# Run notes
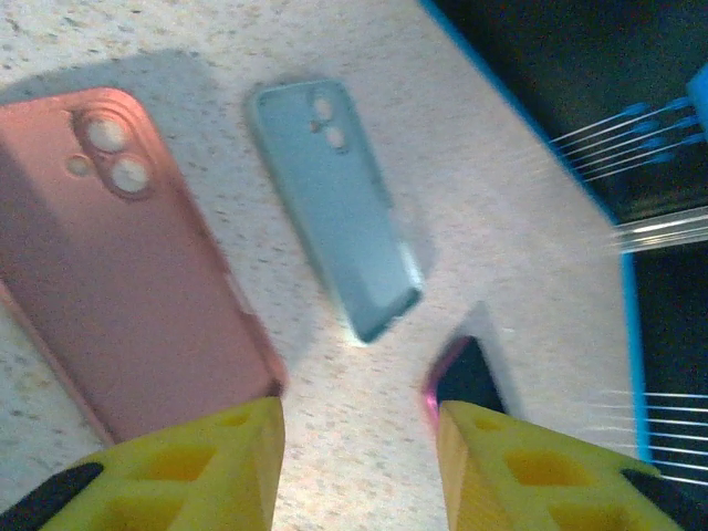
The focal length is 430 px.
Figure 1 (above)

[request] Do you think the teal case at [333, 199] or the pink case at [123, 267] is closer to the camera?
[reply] The pink case, it seems.
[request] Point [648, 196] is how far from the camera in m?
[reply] Roughly 0.636 m from the viewpoint.
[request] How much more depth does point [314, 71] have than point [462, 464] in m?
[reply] Point [314, 71] is 0.188 m farther back.
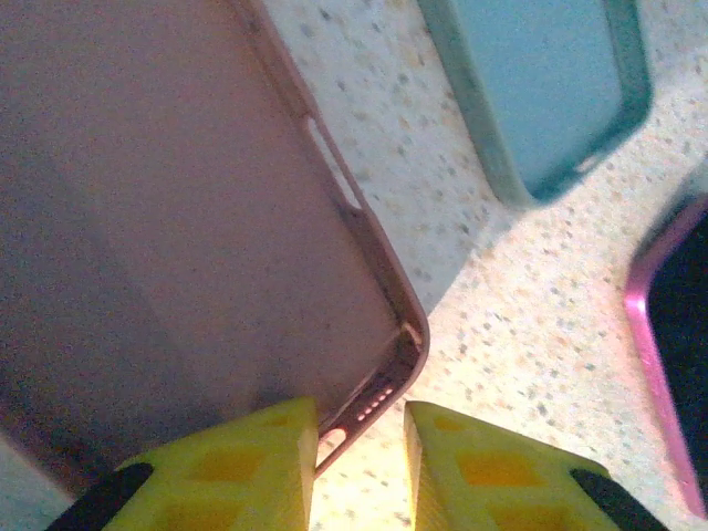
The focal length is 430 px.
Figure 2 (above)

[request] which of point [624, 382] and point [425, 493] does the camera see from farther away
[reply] It would be point [624, 382].
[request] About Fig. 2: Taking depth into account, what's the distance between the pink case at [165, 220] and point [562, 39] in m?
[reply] Approximately 0.125 m.
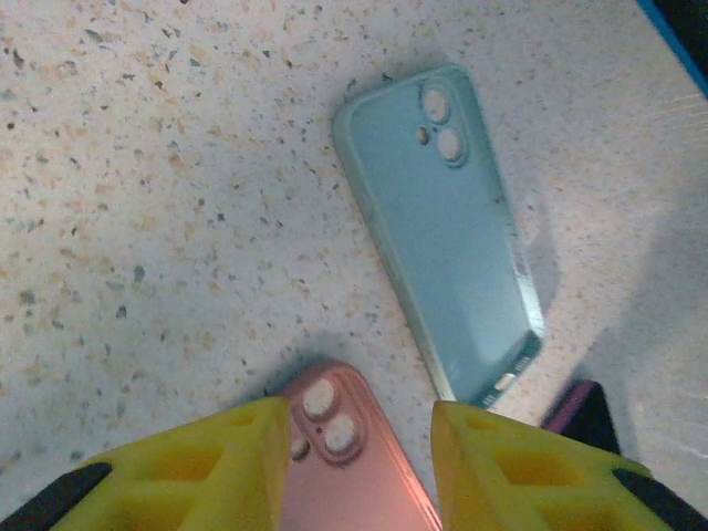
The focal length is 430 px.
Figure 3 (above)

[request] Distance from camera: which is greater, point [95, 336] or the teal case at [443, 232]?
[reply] That would be the teal case at [443, 232].
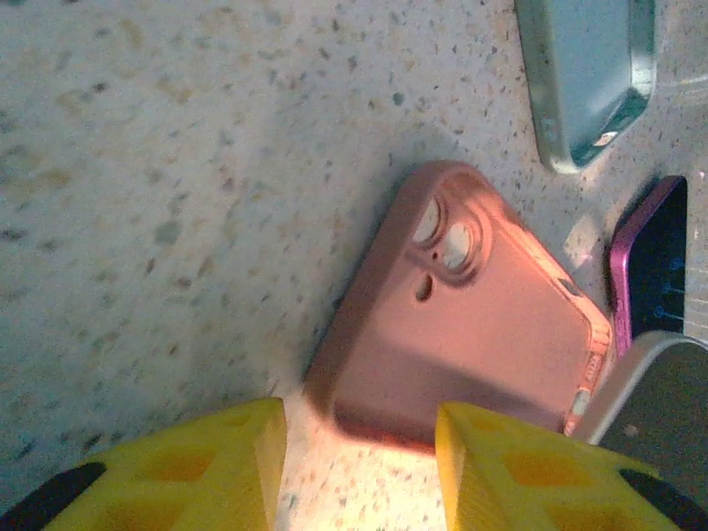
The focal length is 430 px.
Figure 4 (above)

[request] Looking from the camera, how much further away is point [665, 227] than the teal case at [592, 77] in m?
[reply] Approximately 0.051 m.
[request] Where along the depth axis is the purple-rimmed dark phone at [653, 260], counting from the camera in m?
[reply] Close to 0.206 m.
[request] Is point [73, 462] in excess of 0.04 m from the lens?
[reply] Yep
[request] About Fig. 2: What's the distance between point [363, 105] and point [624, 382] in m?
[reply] Close to 0.150 m.
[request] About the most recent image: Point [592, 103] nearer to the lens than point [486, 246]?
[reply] Nope
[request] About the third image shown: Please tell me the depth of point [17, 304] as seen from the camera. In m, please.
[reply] It's roughly 0.109 m from the lens.
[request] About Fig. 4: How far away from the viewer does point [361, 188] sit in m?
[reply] Point [361, 188] sits about 0.103 m away.
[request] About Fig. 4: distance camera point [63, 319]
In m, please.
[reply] It's 0.070 m away.
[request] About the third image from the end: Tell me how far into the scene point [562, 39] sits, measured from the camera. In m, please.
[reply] Looks like 0.129 m.
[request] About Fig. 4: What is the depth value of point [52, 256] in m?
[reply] 0.067 m from the camera.
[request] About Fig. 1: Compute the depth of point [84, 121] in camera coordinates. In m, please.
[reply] Estimated at 0.167 m.
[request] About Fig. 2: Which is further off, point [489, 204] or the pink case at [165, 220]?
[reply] Point [489, 204] is the more distant one.
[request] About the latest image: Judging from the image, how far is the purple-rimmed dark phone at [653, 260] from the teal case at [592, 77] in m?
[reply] About 0.101 m apart.
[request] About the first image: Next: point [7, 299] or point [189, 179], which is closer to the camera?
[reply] Closer: point [7, 299]
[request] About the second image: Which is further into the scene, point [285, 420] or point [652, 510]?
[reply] Probably point [652, 510].
